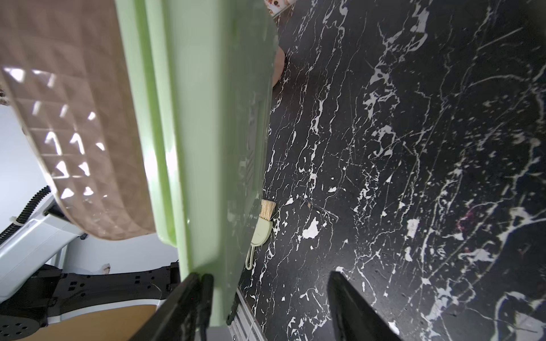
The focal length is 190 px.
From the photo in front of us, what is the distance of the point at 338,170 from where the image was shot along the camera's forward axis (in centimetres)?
30.7

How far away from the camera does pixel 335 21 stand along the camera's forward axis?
37.6 centimetres

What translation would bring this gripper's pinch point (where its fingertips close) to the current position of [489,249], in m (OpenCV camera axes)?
(0.194, 0.011, 0.070)

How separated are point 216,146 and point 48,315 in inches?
18.87

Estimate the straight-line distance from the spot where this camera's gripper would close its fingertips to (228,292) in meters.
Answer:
0.023

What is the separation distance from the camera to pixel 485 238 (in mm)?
168

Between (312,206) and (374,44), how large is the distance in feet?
0.853

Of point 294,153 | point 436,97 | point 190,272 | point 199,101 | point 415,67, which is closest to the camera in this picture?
point 199,101

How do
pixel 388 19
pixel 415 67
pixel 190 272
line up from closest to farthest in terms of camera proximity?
1. pixel 190 272
2. pixel 415 67
3. pixel 388 19

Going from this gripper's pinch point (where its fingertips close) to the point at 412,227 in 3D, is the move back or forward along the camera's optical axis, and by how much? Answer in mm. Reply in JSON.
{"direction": "forward", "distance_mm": 117}

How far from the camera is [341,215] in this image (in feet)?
0.937

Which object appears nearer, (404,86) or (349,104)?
(404,86)

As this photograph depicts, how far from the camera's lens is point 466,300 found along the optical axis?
170 millimetres

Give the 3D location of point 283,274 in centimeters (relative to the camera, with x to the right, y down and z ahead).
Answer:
(3.5, 17.9, 36.0)

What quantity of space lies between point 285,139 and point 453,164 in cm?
28.9

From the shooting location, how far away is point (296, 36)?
483 millimetres

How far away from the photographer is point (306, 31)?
450 mm

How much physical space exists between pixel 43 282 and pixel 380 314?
0.518 metres

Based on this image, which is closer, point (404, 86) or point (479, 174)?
point (479, 174)

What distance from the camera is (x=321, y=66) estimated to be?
38.4cm

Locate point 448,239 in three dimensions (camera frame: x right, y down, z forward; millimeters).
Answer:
(181, 61, 187)

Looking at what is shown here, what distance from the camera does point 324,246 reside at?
0.299 meters

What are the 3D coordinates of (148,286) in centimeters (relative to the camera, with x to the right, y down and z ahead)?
(-25.4, 22.9, 41.4)

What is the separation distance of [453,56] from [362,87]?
0.343 feet

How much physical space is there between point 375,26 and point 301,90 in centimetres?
16.1

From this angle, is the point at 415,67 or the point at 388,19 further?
the point at 388,19

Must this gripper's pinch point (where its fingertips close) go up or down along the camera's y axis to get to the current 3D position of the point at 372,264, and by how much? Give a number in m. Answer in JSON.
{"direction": "down", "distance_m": 0.056}
